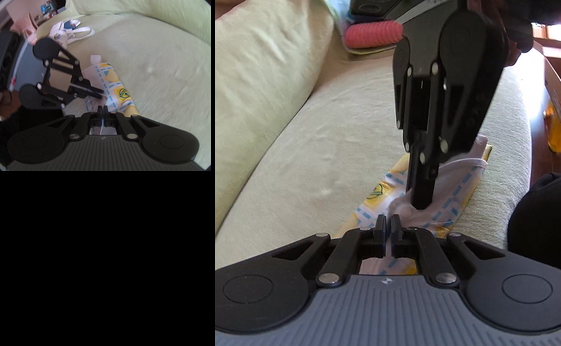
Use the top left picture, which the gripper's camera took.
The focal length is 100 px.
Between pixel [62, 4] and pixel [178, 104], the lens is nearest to pixel [178, 104].
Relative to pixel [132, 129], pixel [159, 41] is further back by 7.8 in.
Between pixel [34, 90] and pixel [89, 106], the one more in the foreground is pixel [34, 90].
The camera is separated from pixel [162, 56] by 8.7 in.
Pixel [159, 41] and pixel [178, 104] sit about 8.7 in from each other.
